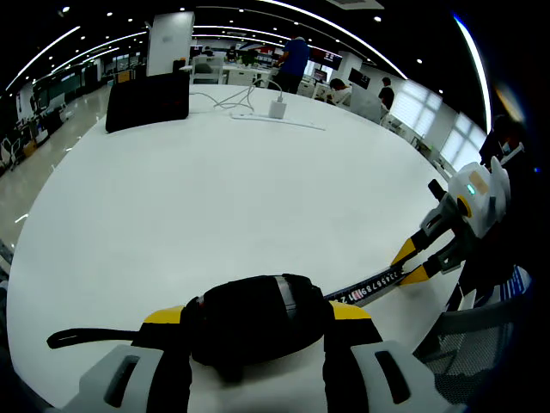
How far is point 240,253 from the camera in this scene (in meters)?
0.181

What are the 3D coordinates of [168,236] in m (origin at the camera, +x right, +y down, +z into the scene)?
(-0.102, 0.020, 0.174)

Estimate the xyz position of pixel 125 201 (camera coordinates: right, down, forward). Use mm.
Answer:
(-180, -20, 186)

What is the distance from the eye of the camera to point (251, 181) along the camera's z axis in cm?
25.9

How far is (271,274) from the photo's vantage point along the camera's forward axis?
0.174 m

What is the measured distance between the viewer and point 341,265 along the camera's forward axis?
7.73 inches

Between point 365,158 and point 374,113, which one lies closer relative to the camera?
point 365,158

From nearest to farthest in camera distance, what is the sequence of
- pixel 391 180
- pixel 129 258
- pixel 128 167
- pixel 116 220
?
pixel 129 258, pixel 116 220, pixel 128 167, pixel 391 180

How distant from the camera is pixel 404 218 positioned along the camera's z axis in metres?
0.302

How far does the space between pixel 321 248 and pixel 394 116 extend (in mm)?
5842

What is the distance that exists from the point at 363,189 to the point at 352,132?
17.61 inches

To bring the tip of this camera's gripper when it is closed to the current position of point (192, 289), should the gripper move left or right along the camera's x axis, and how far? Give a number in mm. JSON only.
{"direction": "left", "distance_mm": 68}

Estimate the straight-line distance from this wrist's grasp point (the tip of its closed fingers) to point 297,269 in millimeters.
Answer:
74

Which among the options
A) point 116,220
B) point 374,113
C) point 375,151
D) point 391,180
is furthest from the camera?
point 374,113

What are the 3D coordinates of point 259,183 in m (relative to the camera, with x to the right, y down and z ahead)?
(-0.007, -0.048, 0.261)

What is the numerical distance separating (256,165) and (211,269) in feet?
0.621

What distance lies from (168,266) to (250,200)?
12.8cm

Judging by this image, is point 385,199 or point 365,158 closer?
point 385,199

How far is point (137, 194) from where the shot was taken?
19.8 centimetres

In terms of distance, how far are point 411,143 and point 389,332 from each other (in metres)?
5.476

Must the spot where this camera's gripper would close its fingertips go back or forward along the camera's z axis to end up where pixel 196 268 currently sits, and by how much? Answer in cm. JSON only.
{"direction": "forward", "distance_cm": 4.3}

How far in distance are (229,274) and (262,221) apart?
0.251ft

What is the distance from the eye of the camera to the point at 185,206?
0.204m

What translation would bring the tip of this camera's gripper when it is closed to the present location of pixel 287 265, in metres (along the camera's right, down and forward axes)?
(0.020, -0.009, 0.068)

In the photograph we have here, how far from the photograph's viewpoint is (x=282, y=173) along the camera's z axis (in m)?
0.291

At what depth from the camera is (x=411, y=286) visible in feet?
0.628
